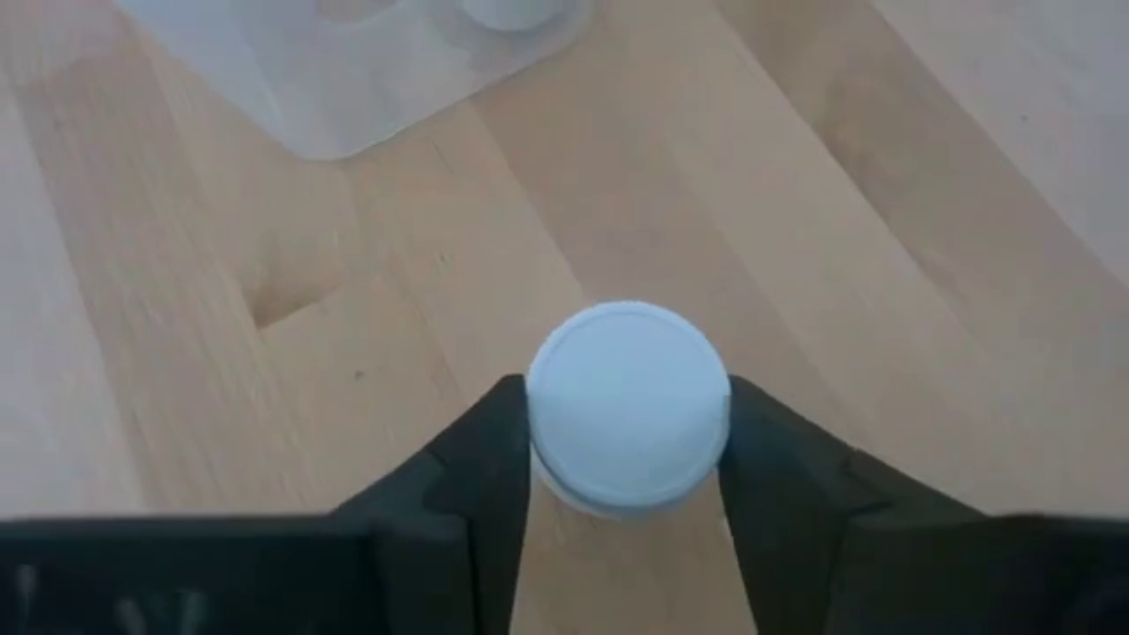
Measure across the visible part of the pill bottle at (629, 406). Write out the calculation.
True span ≈ 3.6 cm
Opposite edges: (621, 300), (638, 513)
Span in pixels = sqrt((638 - 621)^2 + (513 - 300)^2) = 214 px
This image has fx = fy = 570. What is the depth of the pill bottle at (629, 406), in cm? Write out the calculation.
Depth = focal length * true span / span in pixels = 570 * 3.6 / 214 = 9.6 cm
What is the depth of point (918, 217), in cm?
17.7
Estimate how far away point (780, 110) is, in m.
0.190
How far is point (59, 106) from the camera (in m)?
0.205
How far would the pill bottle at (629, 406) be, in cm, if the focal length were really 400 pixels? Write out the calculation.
Depth = focal length * true span / span in pixels = 400 * 3.6 / 214 = 6.7 cm
